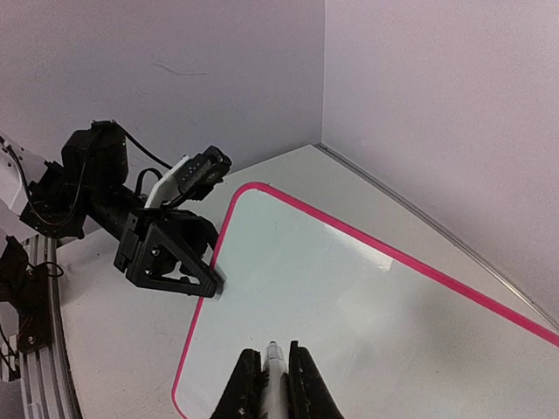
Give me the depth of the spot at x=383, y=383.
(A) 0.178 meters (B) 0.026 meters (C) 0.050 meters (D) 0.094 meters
A

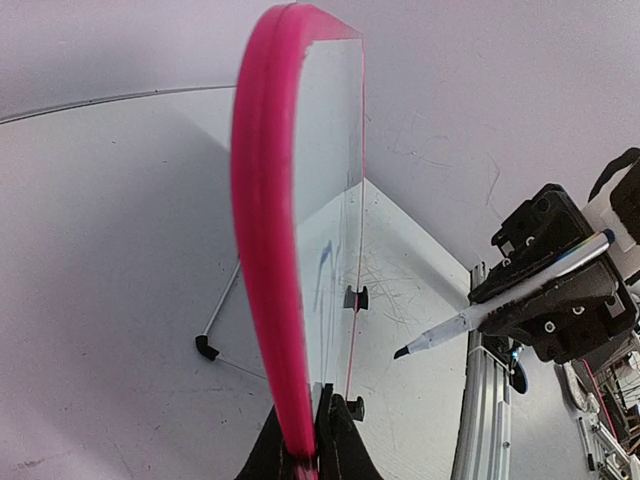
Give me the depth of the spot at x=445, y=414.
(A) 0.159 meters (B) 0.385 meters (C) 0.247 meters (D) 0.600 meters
B

